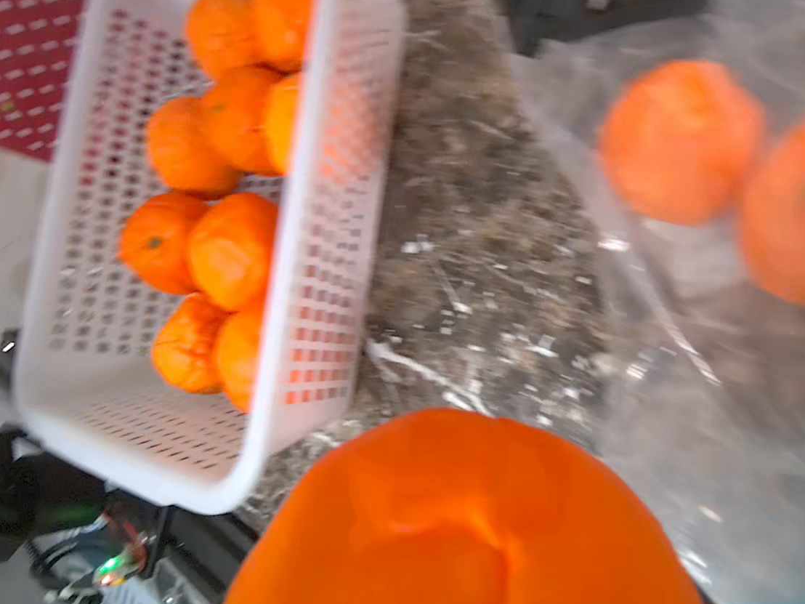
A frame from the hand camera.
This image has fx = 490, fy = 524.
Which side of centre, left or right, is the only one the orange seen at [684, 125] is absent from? left
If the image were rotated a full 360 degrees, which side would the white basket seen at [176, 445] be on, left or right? left
